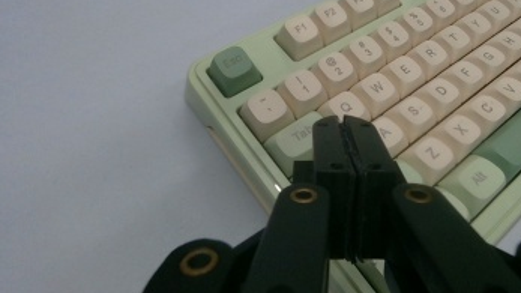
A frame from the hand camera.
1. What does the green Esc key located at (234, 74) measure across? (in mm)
about 18 millimeters
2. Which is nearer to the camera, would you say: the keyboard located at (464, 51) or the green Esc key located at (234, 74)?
the green Esc key
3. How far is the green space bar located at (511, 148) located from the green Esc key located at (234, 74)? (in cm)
about 12.2 centimeters
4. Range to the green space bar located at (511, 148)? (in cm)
about 13.6 centimeters
